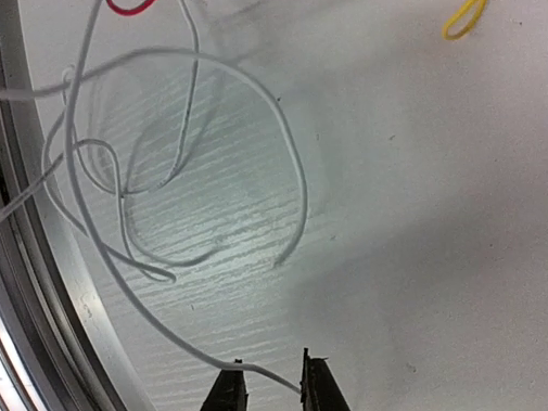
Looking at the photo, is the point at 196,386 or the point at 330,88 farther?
the point at 196,386

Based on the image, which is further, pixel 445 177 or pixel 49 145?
pixel 49 145

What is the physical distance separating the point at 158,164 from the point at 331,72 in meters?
0.069

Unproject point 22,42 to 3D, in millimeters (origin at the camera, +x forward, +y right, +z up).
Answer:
(138, -121, 76)

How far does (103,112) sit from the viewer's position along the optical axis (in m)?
0.133

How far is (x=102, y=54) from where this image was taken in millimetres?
131

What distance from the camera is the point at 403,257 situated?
11.9cm

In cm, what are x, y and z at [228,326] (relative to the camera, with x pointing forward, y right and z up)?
(13.3, -1.7, -4.5)

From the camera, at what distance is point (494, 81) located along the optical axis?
0.349 ft

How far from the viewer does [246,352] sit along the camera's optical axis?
0.437 ft

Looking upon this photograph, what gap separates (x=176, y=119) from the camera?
12.8 centimetres

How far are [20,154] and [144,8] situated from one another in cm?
8.8

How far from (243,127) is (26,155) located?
0.104 meters

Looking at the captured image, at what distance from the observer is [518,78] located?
10.4cm

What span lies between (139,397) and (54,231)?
8.3cm

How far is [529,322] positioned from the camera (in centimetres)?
11.3

